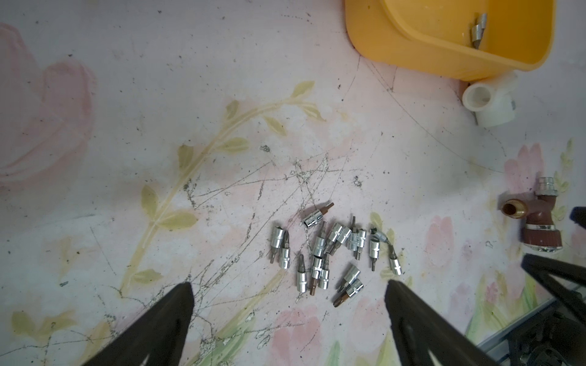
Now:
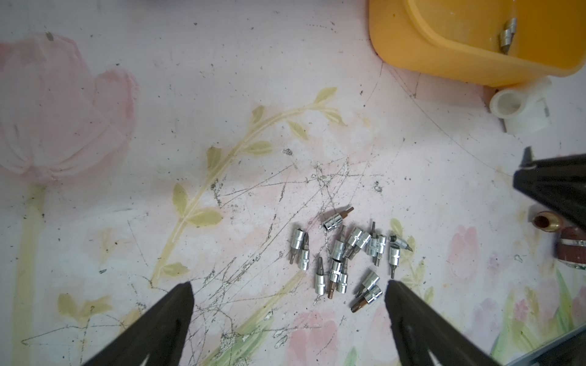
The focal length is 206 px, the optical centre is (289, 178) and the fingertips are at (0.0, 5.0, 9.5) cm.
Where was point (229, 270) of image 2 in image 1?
[206, 274]
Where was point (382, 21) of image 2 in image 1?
[357, 13]
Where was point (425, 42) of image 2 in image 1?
[401, 35]
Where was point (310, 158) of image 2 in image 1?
[288, 154]
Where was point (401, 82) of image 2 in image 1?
[379, 76]
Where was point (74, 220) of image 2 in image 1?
[26, 230]
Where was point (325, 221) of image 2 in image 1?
[305, 218]
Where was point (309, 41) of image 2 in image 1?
[284, 33]
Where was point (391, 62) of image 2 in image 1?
[368, 56]
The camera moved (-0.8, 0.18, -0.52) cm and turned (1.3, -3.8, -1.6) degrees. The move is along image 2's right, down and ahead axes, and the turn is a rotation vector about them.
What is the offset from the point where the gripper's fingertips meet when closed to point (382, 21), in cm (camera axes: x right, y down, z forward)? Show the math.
Same point in image 1: (357, 13)
Lens distortion: small
Corrected for the turn = (357, 13) rotated by (-1.3, 3.8, 1.6) degrees = (376, 19)
Disparity in x = 376 − 382 = -6 px, too small to triangulate
Depth ≈ 19.4 cm
Right of the camera ≈ 8.8 cm
Down from the camera ≈ -13.9 cm
From the fingertips = (right, down, depth) − fingertips = (8.8, -13.9, 19.4) − (0.0, 5.0, 9.5) = (8.8, -18.9, 9.9) cm
Is that point where the fingertips would close? no
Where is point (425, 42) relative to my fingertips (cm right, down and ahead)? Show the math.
Same point in image 1: (401, 35)
Lens distortion: small
Corrected for the turn = (401, 35) rotated by (-1.3, 3.8, 1.6) degrees = (422, 40)
Disparity in x = 422 − 425 = -3 px, too small to triangulate
Depth ≈ 17.3 cm
Right of the camera ≈ 11.5 cm
Down from the camera ≈ -10.8 cm
From the fingertips = (right, down, depth) − fingertips = (11.5, -10.8, 17.3) − (0.0, 5.0, 9.5) = (11.5, -15.8, 7.8) cm
Is that point where the fingertips would close? no
